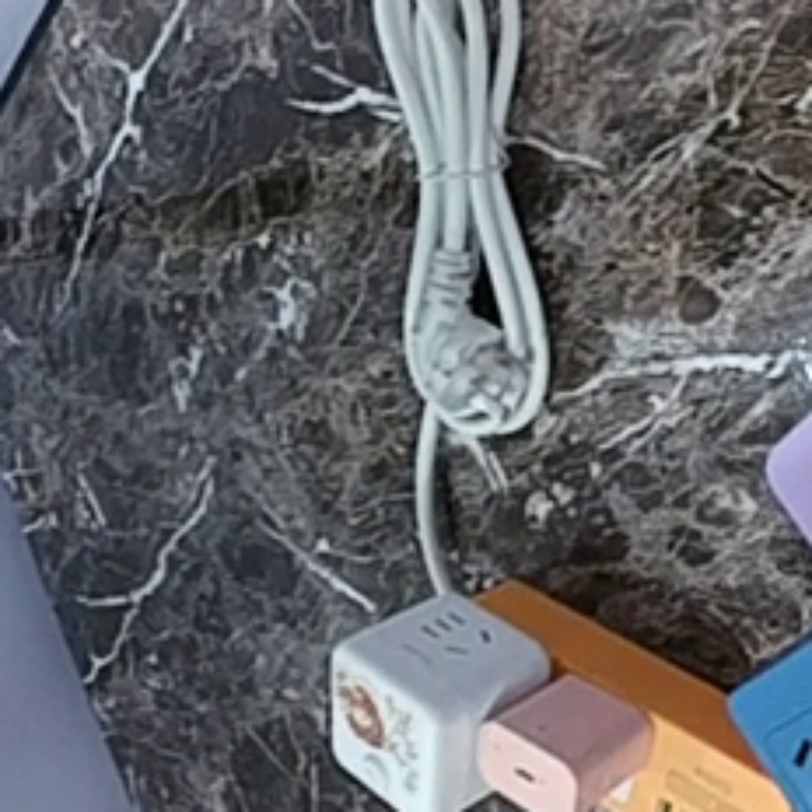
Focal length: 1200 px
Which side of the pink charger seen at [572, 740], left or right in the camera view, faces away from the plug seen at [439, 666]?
right
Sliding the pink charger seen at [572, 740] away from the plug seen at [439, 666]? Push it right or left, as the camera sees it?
right
